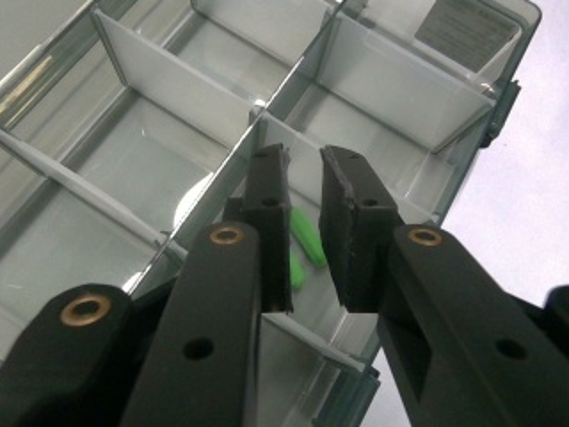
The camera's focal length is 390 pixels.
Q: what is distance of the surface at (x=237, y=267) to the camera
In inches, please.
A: Roughly 2.7 inches.
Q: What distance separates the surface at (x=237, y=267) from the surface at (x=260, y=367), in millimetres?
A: Roughly 83 millimetres.
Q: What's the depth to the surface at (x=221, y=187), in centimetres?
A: Roughly 11.6 centimetres.
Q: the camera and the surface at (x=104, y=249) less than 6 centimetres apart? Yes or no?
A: No.
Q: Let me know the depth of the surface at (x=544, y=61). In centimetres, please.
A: Roughly 19.4 centimetres.
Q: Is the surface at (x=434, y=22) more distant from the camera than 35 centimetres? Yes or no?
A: No.
